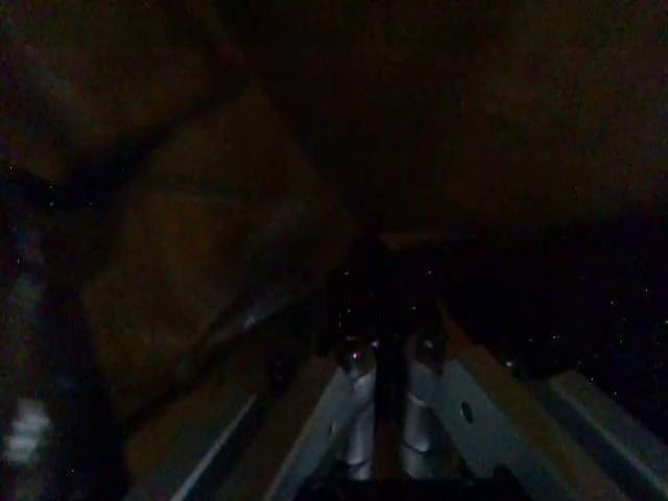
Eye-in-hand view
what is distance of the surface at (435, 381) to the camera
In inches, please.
3.3 inches
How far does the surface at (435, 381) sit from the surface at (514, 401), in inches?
0.8 inches
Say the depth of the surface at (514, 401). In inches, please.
2.6 inches
